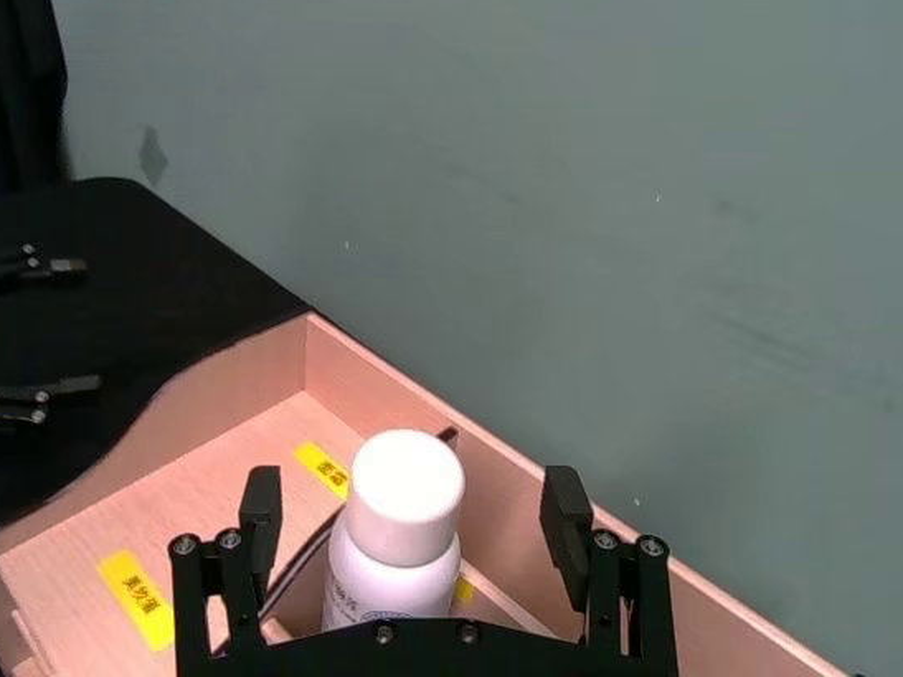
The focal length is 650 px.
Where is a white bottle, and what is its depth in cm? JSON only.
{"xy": [395, 544], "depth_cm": 19.0}
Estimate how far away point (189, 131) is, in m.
0.69
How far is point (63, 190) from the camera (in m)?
0.77
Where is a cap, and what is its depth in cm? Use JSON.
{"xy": [406, 478], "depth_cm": 19.5}
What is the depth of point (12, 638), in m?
0.30
